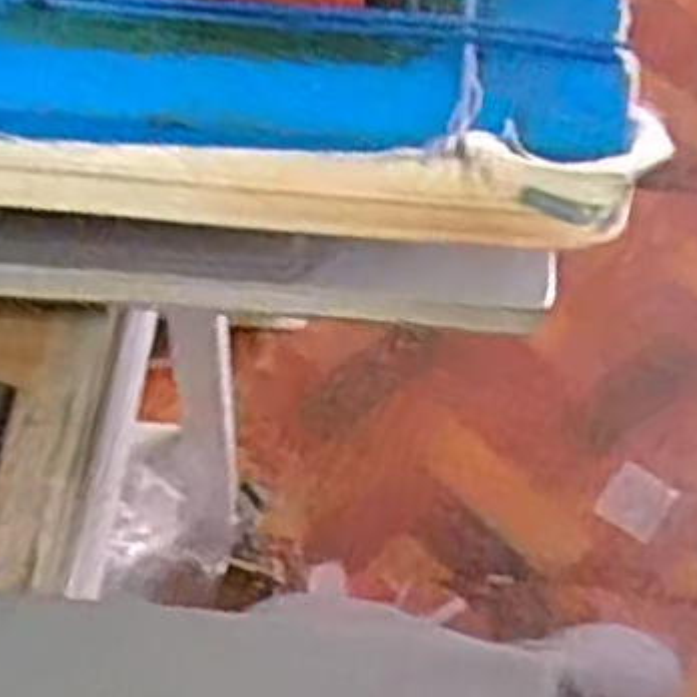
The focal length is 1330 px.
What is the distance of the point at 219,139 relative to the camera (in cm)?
43.9

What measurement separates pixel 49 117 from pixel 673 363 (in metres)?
1.323

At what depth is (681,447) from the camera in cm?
159.8

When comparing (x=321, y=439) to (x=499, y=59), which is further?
(x=321, y=439)

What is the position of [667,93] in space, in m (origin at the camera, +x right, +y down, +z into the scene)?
(0.470, -0.375, 1.935)

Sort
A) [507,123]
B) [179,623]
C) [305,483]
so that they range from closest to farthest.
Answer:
[507,123], [179,623], [305,483]

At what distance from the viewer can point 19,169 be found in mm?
454

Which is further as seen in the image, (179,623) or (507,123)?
(179,623)

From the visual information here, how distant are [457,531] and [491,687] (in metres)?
1.060

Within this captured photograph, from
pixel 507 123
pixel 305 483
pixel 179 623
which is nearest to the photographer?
pixel 507 123

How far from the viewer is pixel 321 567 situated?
1.486m

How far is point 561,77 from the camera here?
45.3 centimetres

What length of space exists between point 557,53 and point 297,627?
223 mm

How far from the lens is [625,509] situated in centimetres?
154.7

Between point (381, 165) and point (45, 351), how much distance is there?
0.266 metres

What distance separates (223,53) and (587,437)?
3.907 feet

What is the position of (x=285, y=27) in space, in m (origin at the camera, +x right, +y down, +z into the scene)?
(-0.022, -0.111, 0.456)

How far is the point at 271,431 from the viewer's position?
60.07 inches

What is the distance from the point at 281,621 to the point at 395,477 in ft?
3.433

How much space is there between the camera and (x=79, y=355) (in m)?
0.636

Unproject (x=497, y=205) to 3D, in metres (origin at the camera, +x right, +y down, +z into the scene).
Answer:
(0.051, -0.049, 0.453)

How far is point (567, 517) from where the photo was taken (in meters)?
1.539

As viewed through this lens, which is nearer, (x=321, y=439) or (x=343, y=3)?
(x=343, y=3)
